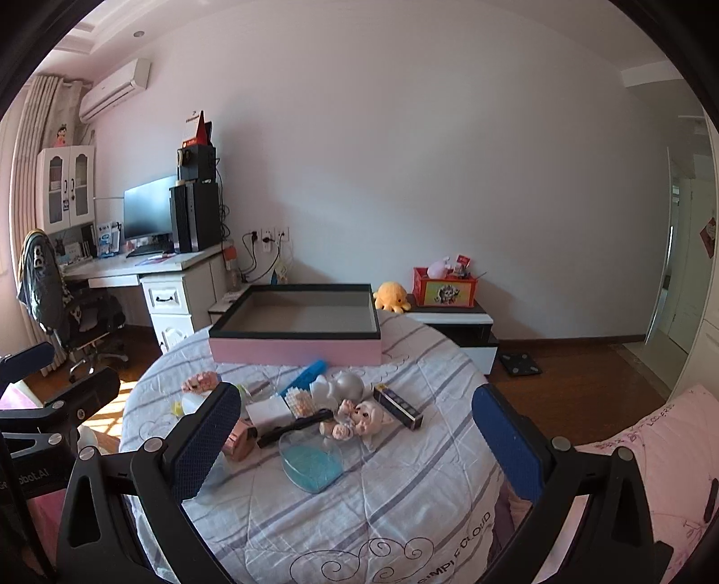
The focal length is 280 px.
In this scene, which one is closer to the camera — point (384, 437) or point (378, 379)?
point (384, 437)

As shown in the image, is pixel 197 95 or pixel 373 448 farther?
pixel 197 95

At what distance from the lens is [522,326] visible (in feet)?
5.611

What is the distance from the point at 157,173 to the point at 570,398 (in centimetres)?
304.0

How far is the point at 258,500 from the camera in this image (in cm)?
20.3

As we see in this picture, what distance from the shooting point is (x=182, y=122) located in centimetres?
126.1

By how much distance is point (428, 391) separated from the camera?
1.188 feet

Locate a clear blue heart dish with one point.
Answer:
(310,462)

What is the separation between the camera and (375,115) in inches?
50.23

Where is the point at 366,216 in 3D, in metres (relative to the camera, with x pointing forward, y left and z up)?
(1.494, -0.066, 0.510)

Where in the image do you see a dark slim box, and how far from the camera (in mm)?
[398, 406], 315 mm

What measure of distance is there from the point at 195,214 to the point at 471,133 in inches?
62.53

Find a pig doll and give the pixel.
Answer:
(359, 418)

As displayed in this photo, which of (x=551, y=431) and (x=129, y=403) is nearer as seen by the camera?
(x=129, y=403)

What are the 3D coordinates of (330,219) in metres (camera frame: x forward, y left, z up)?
(1.503, 0.133, 0.500)

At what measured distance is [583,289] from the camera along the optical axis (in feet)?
5.176

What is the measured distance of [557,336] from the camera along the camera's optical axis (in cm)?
173.2

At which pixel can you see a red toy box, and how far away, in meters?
(444,287), 1.405 meters

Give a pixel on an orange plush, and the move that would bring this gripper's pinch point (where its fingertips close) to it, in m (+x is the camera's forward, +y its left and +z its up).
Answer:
(391, 296), offset (1.218, -0.180, 0.093)

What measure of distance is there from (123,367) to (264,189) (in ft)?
5.178

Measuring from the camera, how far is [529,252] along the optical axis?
1516mm

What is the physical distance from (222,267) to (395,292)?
3.178 feet
